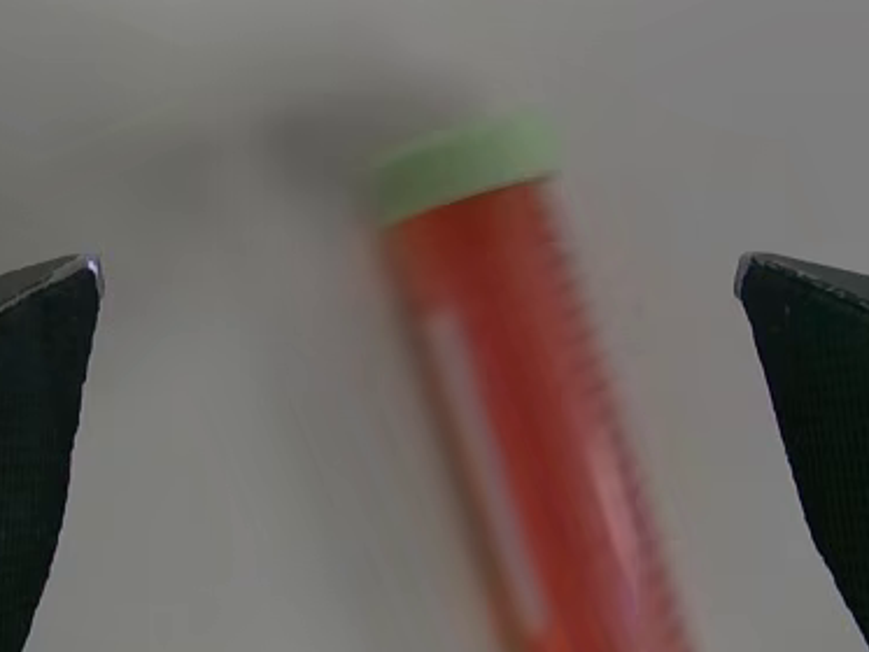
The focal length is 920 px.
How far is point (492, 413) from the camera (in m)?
0.156
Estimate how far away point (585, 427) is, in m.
0.158
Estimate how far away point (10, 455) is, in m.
0.076
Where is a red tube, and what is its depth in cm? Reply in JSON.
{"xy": [525, 427], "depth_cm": 15.4}
